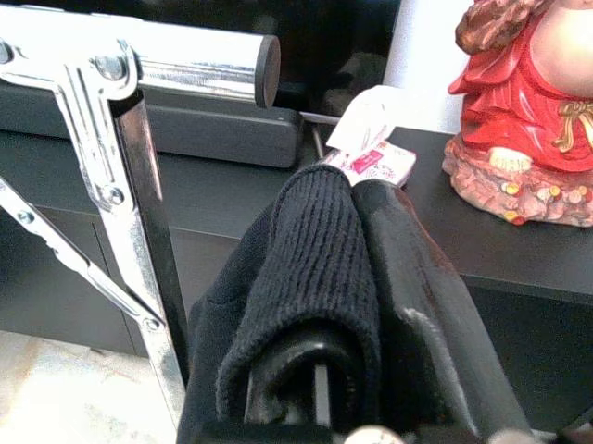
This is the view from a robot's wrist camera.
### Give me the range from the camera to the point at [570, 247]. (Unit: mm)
About 488mm

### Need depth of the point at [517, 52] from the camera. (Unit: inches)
About 18.5in

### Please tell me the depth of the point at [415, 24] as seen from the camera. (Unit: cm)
About 65.8cm

